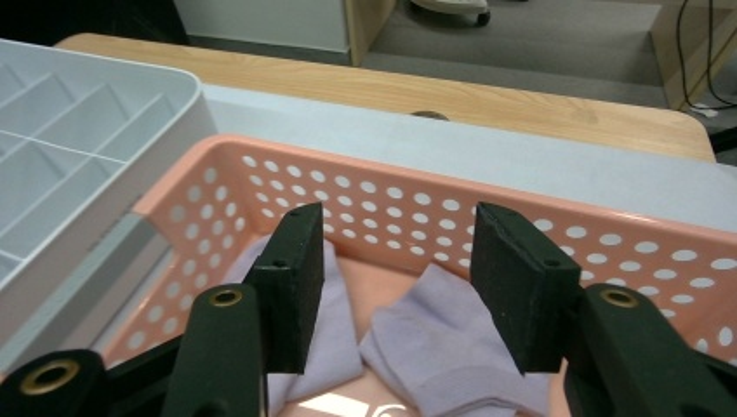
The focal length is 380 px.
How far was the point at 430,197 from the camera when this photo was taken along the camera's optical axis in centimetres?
19.4

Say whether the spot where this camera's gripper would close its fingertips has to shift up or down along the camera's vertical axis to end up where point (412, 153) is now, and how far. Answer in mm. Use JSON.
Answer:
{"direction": "up", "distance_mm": 55}

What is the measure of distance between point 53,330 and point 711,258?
0.920 feet

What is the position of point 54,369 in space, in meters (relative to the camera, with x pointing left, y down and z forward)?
(0.046, 0.024, 0.056)

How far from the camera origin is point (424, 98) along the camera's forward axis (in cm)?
39.7

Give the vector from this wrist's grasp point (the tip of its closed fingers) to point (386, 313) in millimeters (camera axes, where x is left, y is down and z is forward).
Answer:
(-2, 49, 96)

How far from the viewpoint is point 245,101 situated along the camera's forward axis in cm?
38.2

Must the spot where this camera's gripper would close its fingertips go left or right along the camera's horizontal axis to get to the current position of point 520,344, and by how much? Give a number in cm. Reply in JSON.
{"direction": "right", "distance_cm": 2.2}

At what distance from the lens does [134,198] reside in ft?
0.743

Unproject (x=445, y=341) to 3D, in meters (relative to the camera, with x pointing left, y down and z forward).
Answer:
(-0.042, 0.070, 0.199)

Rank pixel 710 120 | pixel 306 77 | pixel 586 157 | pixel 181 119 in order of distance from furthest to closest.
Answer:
pixel 710 120 > pixel 306 77 > pixel 586 157 > pixel 181 119

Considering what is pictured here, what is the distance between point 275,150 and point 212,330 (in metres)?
0.161

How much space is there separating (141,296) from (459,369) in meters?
0.166

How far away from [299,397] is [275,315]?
14.8cm

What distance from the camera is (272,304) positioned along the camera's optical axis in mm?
72

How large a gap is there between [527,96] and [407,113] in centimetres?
12.7

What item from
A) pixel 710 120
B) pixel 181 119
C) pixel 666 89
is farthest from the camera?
pixel 666 89

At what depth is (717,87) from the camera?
1.208 metres

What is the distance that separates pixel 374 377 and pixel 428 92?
0.299m

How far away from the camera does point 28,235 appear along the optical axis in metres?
0.229

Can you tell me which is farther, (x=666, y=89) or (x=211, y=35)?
(x=211, y=35)

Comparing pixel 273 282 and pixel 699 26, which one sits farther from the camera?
pixel 699 26

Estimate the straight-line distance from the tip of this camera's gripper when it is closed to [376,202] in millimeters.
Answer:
99

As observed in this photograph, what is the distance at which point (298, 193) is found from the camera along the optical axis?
0.757 ft

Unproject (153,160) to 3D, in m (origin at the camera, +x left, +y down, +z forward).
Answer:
(0.132, -0.030, 0.232)

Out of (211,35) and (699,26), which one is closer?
(699,26)

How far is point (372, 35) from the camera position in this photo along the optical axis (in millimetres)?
1575
